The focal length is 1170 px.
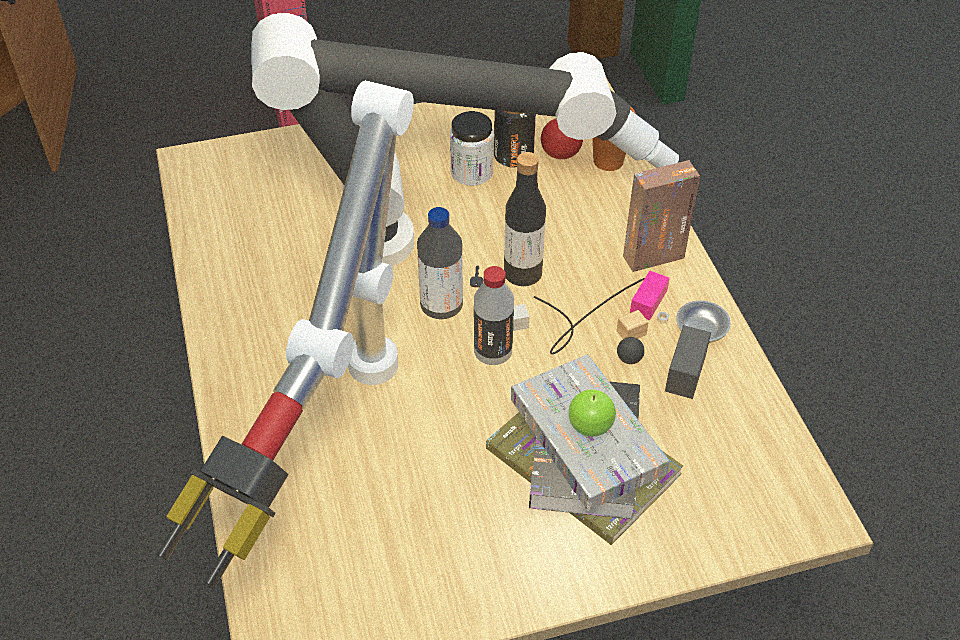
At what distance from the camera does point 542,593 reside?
1.456m

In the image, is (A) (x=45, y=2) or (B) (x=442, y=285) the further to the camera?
(A) (x=45, y=2)

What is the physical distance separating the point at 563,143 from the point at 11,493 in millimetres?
1297

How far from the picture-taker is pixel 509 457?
5.141 ft

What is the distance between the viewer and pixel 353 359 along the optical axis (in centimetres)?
165.8

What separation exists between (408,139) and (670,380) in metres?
0.678

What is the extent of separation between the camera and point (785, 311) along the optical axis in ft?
8.662

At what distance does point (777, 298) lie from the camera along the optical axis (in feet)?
8.748

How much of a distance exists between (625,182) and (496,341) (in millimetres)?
454

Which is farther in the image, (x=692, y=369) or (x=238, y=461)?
(x=692, y=369)

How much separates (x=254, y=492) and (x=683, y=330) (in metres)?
0.691

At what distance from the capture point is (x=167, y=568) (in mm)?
2209

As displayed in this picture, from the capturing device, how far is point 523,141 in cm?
193.3

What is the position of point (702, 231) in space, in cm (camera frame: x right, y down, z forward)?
(53.4, -21.3, 280.9)

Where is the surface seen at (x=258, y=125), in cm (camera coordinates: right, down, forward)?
(-58.1, -51.0, 306.6)

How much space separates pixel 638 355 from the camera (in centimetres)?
167.3

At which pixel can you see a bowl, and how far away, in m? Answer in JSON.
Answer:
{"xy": [704, 318], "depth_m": 1.752}

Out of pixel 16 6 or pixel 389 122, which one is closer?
pixel 389 122

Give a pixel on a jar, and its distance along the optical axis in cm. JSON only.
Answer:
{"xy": [471, 148], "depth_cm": 188.1}
